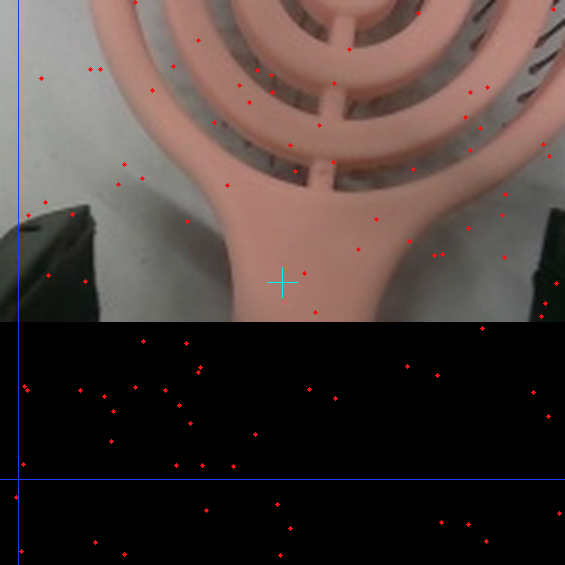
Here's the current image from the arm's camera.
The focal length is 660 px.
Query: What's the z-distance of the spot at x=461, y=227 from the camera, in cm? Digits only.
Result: 11.5
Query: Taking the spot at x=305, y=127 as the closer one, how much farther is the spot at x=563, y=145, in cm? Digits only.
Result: 2.9
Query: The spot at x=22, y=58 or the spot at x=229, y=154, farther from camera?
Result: spot at x=22, y=58
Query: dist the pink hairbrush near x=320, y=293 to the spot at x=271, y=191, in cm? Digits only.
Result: 1.6
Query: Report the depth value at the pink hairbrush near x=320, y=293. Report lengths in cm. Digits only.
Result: 9.0
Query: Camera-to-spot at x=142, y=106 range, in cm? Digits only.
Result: 8.9
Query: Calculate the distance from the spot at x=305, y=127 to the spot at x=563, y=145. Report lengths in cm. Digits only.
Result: 5.5
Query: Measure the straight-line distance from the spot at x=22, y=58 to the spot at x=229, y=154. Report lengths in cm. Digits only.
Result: 5.3
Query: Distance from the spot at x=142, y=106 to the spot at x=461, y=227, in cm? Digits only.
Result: 6.0
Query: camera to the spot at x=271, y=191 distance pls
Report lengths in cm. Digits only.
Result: 9.1
